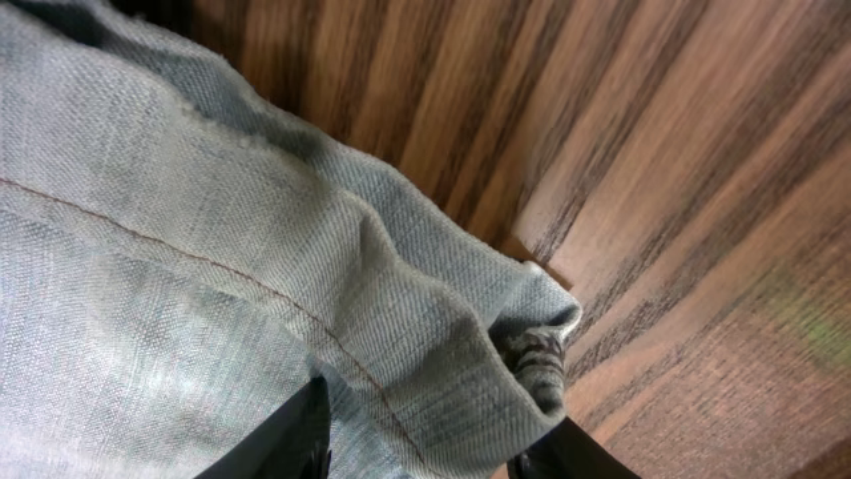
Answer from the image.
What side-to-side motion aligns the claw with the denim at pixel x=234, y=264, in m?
Left by 0.030 m

